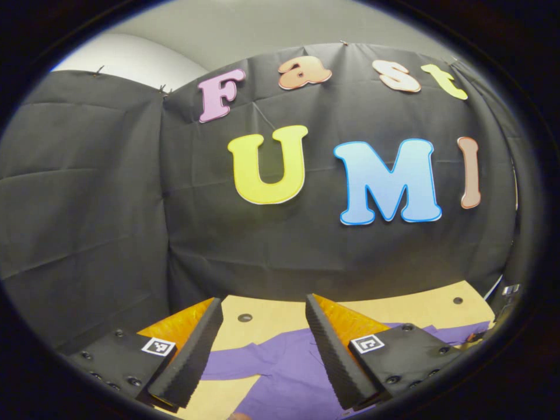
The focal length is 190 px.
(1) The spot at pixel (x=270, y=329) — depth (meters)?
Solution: 0.541 meters
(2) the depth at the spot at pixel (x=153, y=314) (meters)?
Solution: 0.712 meters
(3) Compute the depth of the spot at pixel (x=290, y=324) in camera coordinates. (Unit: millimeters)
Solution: 565 millimeters
